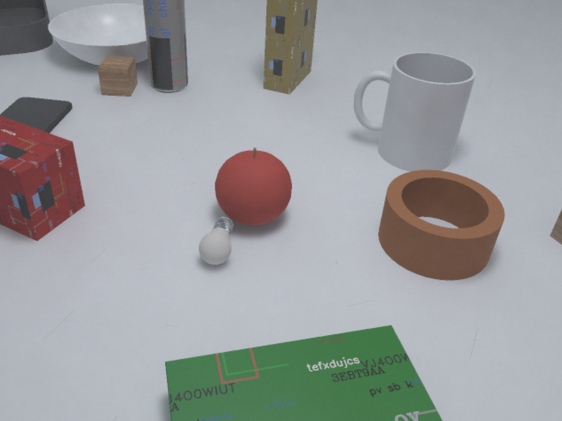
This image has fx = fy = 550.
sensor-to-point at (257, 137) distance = 26 inches
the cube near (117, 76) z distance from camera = 28 inches
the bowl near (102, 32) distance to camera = 34 inches
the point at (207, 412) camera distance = 13 inches
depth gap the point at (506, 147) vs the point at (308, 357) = 12 inches
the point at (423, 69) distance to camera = 25 inches
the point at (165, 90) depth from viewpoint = 29 inches
